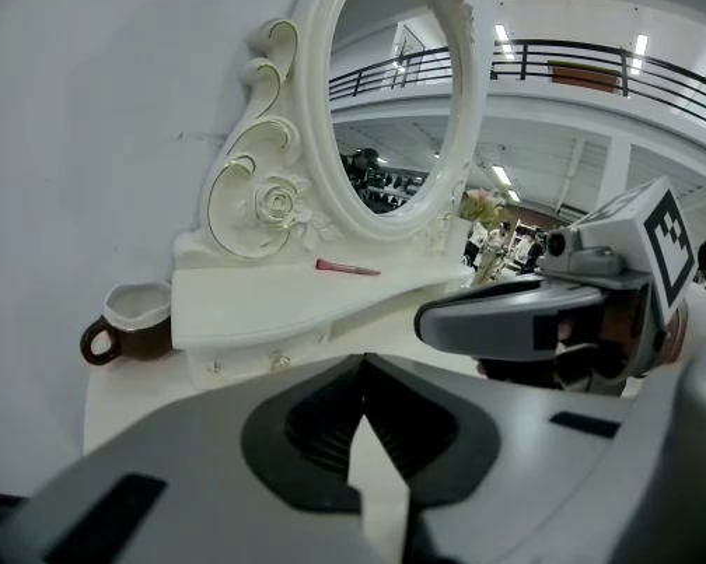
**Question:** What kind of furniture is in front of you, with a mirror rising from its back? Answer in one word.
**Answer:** Vanity

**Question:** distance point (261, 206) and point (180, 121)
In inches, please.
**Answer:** 5.9 in.

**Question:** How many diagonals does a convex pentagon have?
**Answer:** A convex pentagon has five diagonals.

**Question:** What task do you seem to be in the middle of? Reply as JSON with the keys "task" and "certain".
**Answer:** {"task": "tidying or handling items on a dressing table", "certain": false}

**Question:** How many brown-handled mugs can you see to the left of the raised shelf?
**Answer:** There is one brown-handled mug.

